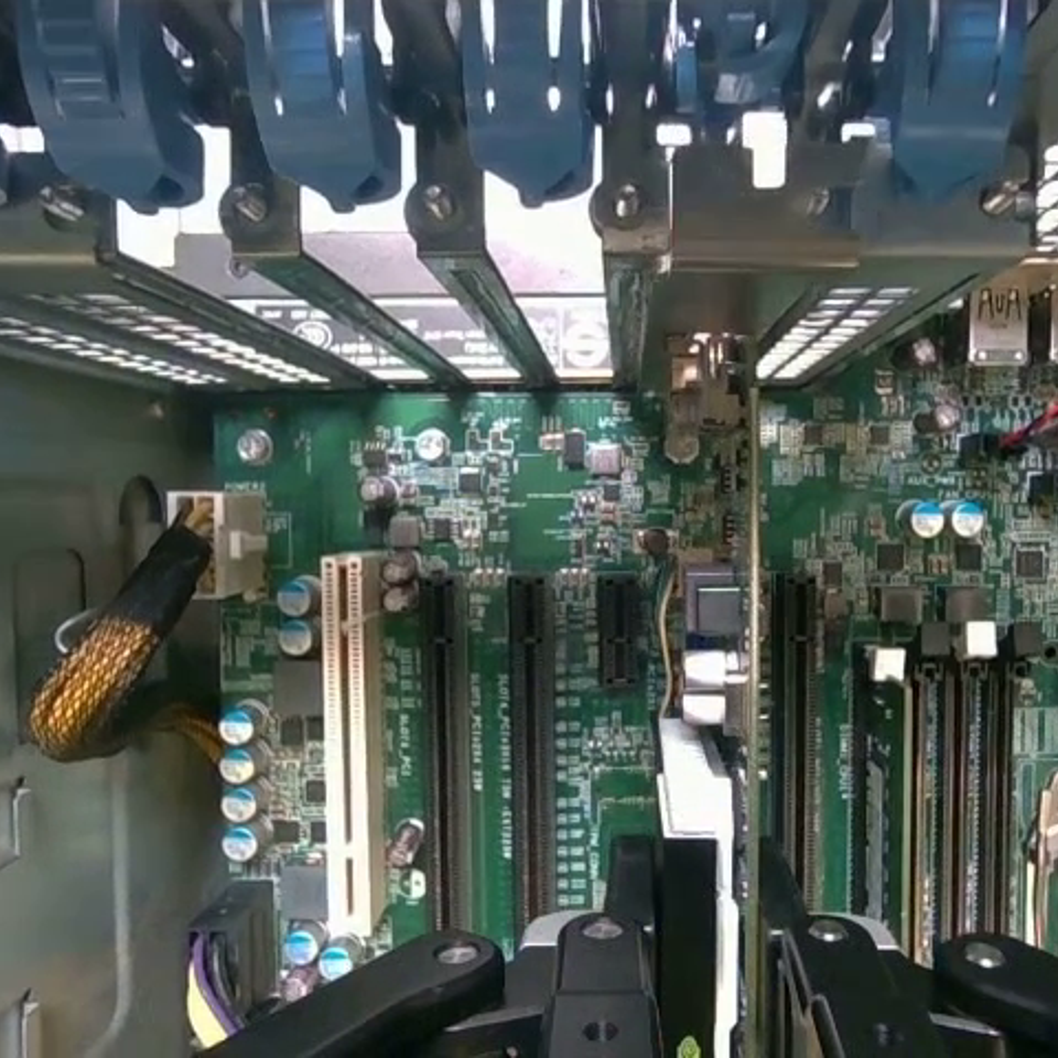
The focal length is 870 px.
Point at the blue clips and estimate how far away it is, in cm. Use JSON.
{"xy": [479, 91], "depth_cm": 7.9}
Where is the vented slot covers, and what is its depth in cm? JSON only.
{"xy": [851, 331], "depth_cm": 13.9}
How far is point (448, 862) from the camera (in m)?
0.208
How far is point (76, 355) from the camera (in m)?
0.148
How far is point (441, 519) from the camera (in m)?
0.205
